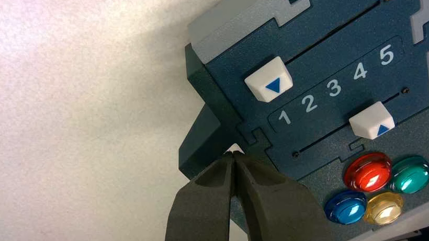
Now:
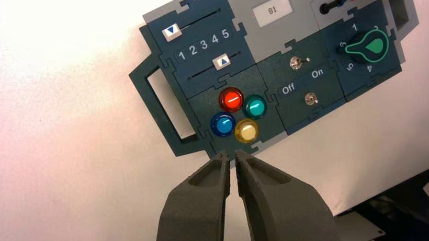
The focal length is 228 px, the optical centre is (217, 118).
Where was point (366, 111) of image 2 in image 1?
out of view
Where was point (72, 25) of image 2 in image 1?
out of view
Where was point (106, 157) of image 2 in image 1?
[114, 186]
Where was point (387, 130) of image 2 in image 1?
out of view
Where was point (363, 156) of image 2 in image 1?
out of view
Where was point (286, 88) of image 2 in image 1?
out of view
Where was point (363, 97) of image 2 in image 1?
out of view
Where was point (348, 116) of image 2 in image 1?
out of view
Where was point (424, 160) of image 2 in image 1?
out of view
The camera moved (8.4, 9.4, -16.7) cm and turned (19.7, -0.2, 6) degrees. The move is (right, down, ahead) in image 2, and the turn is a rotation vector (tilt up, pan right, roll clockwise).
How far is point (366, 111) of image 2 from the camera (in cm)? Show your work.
In image 1: out of view, so can't triangulate
Estimated depth ≈ 42.5 cm
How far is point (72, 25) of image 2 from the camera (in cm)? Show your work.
In image 1: out of view, so can't triangulate
Estimated depth ≈ 32.4 cm
